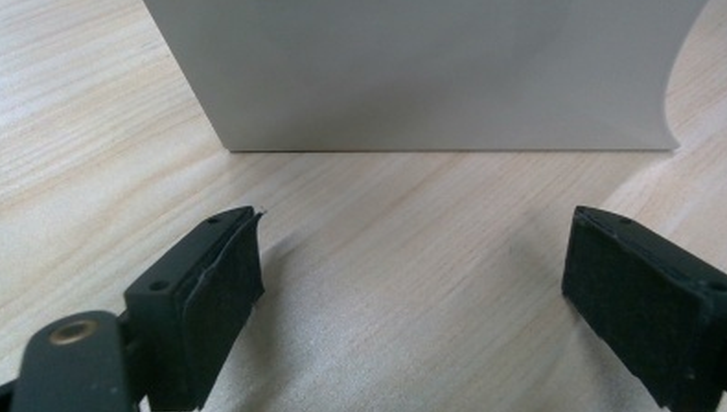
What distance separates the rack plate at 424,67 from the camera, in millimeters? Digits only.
100
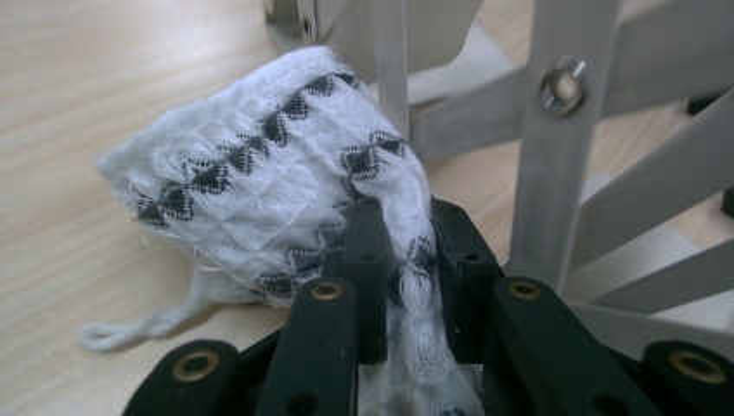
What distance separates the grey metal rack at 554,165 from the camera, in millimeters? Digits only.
72
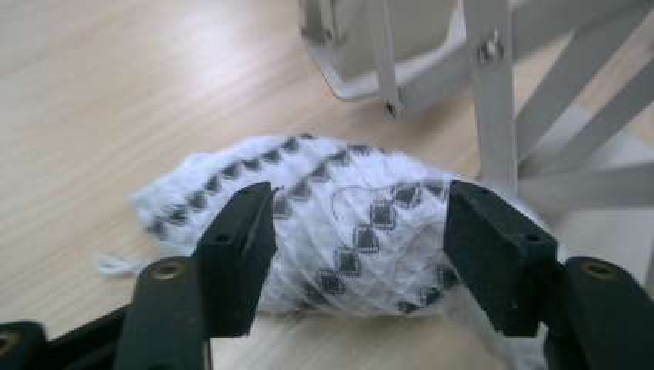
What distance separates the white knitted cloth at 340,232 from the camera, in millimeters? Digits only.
141
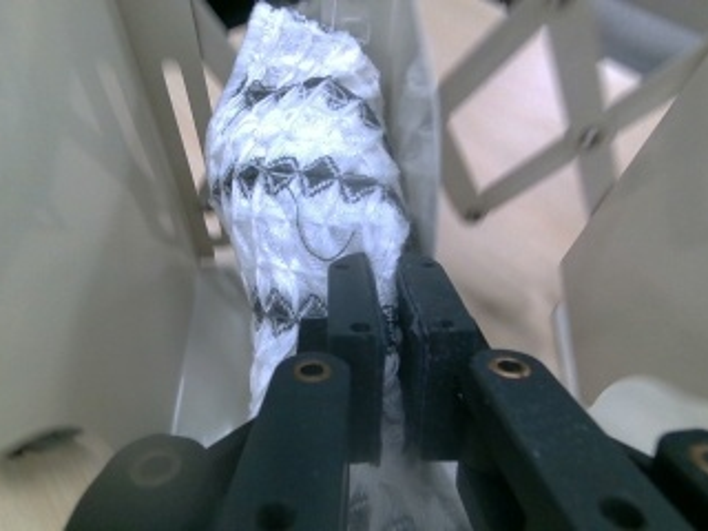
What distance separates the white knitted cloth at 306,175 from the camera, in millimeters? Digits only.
121
